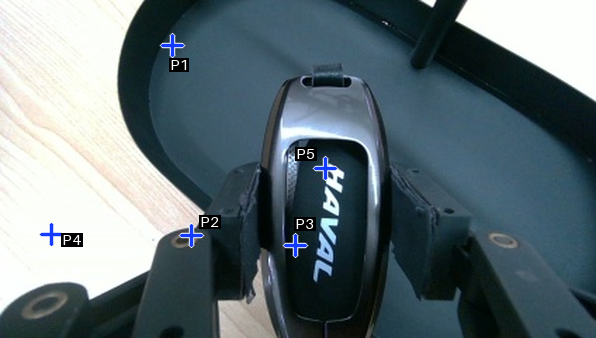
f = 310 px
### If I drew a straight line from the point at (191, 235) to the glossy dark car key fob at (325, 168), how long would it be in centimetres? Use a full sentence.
The point at (191, 235) and the glossy dark car key fob at (325, 168) sit about 3.8 cm from each other.

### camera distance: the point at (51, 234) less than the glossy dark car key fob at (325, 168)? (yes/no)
No.

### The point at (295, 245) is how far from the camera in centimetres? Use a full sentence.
In this image, the depth of the point at (295, 245) is roughly 8.4 cm.

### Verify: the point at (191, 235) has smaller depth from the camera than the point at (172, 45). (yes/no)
Yes.

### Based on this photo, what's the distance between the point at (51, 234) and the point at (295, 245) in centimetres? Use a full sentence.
The straight-line distance between the point at (51, 234) and the point at (295, 245) is 19.6 cm.

